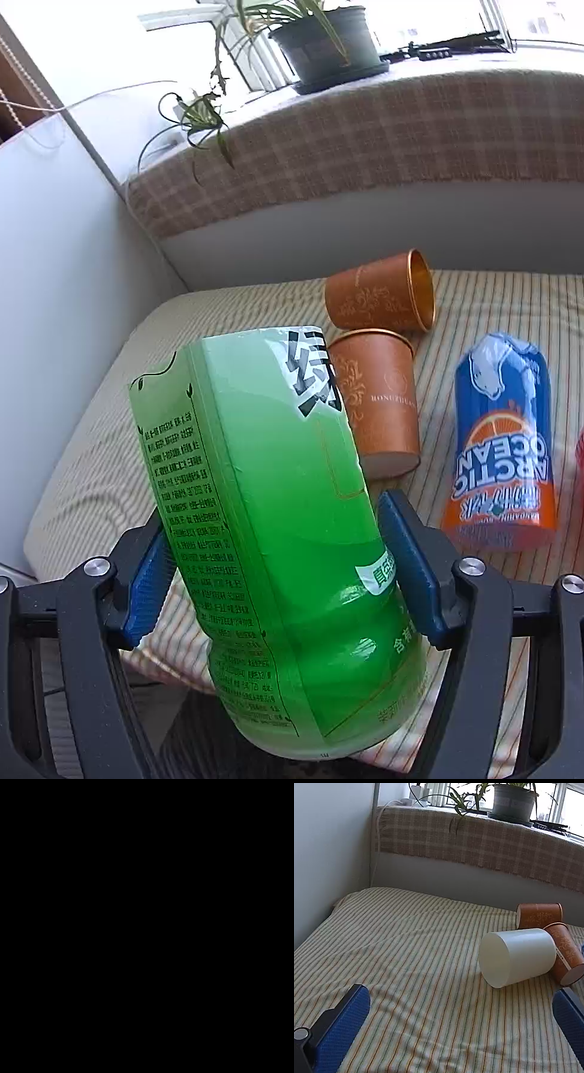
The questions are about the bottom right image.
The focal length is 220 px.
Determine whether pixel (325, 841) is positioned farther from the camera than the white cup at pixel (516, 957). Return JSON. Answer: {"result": true}
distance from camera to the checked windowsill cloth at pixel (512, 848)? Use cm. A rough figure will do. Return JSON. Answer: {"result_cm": 52}
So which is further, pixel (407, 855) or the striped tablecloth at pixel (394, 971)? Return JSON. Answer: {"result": "pixel (407, 855)"}
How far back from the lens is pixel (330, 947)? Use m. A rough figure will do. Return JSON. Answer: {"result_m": 0.31}
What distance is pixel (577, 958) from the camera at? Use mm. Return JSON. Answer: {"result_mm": 270}
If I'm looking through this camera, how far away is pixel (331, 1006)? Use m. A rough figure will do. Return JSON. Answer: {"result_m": 0.23}
